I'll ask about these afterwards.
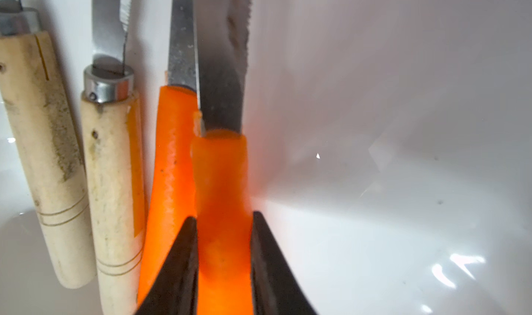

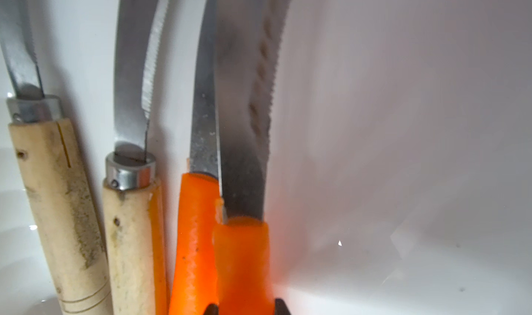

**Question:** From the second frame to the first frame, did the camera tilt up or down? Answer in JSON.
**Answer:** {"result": "down"}

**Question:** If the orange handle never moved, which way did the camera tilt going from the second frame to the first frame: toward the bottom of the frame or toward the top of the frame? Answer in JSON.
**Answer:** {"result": "toward the bottom of the frame"}

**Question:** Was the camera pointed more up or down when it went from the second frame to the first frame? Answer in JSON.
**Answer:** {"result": "down"}

